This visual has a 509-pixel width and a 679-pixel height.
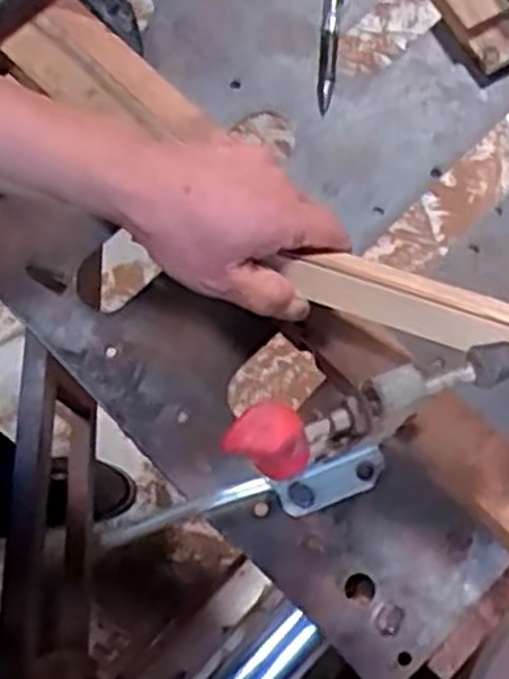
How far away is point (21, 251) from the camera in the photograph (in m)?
0.57

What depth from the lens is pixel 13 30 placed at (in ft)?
1.86

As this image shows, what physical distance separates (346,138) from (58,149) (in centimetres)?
23.5

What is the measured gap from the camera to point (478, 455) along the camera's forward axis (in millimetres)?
512

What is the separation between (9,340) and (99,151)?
96.6 centimetres

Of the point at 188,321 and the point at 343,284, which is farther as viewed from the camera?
the point at 188,321

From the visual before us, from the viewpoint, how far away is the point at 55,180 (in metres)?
0.45

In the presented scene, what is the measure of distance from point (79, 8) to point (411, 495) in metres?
0.38

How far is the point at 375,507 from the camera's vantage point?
544 millimetres

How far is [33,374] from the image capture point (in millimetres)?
854

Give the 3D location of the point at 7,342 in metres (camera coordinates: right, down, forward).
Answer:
(-0.382, 0.003, 1.363)

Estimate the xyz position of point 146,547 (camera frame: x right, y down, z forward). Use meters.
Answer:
(-0.159, 0.304, 1.301)

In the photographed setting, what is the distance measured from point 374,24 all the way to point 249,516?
1206 mm

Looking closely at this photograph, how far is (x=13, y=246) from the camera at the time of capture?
57.5cm

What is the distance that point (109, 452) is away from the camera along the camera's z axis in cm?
130.4

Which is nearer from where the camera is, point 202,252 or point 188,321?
point 202,252

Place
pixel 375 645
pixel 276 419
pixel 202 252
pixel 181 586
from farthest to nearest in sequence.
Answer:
1. pixel 181 586
2. pixel 375 645
3. pixel 202 252
4. pixel 276 419

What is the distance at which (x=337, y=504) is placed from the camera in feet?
1.78

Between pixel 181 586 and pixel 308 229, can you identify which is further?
pixel 181 586

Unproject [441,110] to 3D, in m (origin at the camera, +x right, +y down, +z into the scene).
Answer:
(0.133, -0.162, 0.608)

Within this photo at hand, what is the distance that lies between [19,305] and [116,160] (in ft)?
0.54

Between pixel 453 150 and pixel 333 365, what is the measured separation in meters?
0.20

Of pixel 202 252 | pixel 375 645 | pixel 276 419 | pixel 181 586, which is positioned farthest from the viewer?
pixel 181 586
